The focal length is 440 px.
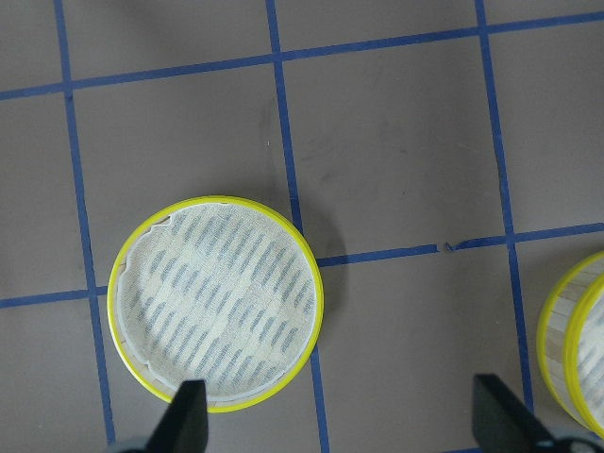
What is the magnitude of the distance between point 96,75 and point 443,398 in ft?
1.789

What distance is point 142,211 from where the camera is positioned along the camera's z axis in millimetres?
501

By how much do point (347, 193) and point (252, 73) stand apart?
17.6 centimetres

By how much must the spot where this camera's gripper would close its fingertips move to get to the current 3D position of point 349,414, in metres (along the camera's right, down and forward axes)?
(0.037, 0.160, 0.341)

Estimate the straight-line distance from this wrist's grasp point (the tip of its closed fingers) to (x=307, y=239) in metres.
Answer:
0.342

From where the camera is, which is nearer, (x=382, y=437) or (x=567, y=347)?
(x=567, y=347)

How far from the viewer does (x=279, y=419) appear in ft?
1.644

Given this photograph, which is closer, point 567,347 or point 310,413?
point 567,347

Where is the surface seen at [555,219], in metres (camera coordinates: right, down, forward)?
(0.283, -0.005, 0.497)

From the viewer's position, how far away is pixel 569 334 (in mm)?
443

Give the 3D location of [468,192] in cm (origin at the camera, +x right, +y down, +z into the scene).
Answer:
(18.3, -3.5, 49.7)

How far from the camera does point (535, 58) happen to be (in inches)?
19.50

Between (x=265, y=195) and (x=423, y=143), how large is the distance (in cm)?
18.9

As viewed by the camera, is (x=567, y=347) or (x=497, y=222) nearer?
(x=567, y=347)

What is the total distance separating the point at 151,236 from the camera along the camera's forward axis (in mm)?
465

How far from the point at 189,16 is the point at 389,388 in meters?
0.485

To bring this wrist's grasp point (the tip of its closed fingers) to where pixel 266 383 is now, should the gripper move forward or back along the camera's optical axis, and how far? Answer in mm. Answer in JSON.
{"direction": "forward", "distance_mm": 313}

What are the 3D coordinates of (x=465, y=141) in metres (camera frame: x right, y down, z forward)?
(0.180, -0.094, 0.497)

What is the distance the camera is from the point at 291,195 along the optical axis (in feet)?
1.637

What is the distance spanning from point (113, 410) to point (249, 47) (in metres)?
0.446

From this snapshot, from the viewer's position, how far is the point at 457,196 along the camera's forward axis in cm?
49.8

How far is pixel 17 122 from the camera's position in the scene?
19.77 inches

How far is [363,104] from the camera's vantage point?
498 millimetres

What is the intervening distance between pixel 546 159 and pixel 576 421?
1.001ft

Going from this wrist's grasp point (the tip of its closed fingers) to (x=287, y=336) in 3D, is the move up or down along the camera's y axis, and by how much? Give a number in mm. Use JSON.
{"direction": "down", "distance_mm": 64}
